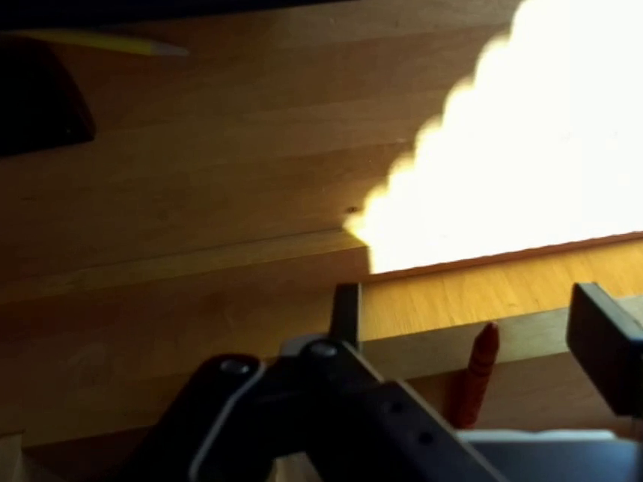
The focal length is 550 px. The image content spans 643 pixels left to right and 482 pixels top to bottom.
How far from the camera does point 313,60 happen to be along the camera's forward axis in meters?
0.265

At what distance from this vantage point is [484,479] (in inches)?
2.88

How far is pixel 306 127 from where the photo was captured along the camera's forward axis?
294 millimetres

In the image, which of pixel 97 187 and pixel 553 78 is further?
pixel 97 187

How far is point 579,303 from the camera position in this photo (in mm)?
152

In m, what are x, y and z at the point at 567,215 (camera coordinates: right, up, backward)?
(0.172, 0.018, -0.371)

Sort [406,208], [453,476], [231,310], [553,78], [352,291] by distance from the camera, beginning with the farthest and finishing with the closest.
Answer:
[231,310], [406,208], [553,78], [352,291], [453,476]

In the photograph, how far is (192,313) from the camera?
37.6 centimetres

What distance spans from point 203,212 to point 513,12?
201 mm

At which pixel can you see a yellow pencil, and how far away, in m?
(103, 42), 0.245 m

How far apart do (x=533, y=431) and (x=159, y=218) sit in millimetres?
234

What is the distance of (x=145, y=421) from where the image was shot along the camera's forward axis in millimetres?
184

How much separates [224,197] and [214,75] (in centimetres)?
8.1

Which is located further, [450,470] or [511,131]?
[511,131]

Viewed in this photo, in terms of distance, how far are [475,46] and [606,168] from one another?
0.139 m

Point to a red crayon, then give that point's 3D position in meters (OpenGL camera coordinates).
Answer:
(479, 374), at (0.051, -0.043, -0.173)

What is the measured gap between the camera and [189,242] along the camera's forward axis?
35.2cm

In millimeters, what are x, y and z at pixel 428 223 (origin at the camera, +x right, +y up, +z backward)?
(72, 12, -362)

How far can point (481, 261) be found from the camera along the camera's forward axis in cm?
37.7
